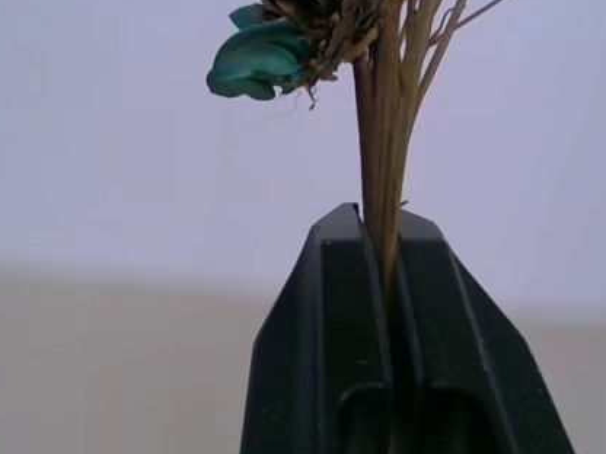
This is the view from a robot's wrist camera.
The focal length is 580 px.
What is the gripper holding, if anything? It is holding a bunch of dry brown stems between its black fingers.
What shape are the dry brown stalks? They are long and thin, like sticks.
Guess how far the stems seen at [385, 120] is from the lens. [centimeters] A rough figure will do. 8
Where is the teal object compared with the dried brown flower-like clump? Next to it, on the left
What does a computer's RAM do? Temporarily stores data in use
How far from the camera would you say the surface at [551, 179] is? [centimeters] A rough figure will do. 62
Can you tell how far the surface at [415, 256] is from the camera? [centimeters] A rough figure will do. 8
